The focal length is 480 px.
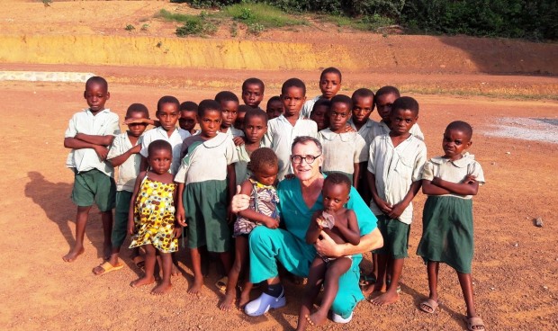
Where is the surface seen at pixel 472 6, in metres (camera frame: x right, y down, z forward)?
(12.61, -10.38, 31.09)

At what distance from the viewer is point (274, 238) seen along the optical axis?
3742 millimetres

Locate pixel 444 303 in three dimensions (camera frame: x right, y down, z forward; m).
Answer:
(1.43, 1.19, 4.11)

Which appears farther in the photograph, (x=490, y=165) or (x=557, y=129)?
(x=557, y=129)

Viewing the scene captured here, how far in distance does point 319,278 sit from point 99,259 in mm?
2434

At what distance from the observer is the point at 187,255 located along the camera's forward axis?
493 cm

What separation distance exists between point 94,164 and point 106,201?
1.33ft

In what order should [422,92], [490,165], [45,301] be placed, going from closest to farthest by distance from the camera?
[45,301] < [490,165] < [422,92]

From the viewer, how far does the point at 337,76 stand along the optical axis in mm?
4828

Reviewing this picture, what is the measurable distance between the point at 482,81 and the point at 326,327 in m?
20.4

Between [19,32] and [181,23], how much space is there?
28.5 feet

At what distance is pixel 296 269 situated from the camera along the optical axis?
12.5ft

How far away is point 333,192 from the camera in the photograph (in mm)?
3340

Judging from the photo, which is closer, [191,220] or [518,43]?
[191,220]

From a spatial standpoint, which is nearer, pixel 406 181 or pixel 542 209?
pixel 406 181

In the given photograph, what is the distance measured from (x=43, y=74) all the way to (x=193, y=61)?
323 inches

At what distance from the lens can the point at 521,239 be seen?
18.3 feet

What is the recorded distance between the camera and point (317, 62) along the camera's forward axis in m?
26.3

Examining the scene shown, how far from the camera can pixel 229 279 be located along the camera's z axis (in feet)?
13.2

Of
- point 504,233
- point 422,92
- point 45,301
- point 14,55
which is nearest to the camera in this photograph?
point 45,301

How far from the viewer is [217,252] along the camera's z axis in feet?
13.8

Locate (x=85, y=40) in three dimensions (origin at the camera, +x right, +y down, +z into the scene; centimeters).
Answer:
(-1020, -655, 2503)

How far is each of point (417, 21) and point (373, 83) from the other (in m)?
14.3
